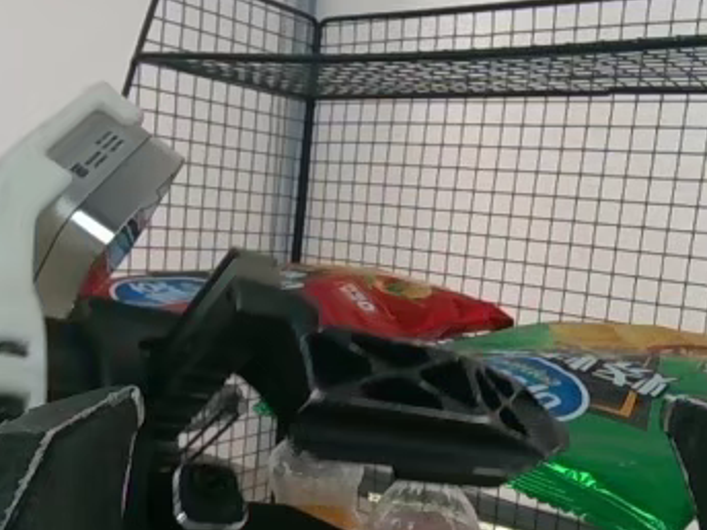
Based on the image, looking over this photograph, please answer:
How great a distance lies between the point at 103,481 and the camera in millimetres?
88

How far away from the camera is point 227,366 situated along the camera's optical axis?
0.147 metres

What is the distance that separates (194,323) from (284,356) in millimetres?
18

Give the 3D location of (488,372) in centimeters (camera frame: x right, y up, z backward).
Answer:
(2.5, -2.0, -15.2)

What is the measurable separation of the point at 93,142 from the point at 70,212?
1.7 cm

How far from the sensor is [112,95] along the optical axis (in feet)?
0.572

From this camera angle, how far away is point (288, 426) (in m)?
0.135

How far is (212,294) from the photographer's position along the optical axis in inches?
5.72

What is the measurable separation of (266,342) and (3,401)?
0.145ft

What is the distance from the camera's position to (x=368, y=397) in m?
0.137

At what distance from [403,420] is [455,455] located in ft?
0.044

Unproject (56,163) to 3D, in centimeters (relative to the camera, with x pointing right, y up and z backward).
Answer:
(-5.7, 1.9, -15.7)

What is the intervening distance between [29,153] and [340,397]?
3.02 inches

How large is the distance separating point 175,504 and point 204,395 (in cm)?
2.1

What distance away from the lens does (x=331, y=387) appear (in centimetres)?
13.4

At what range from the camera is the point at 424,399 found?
141 mm

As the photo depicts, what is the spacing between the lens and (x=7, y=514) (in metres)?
0.066

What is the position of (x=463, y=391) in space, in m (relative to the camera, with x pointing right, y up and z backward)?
(0.020, -0.023, -0.145)
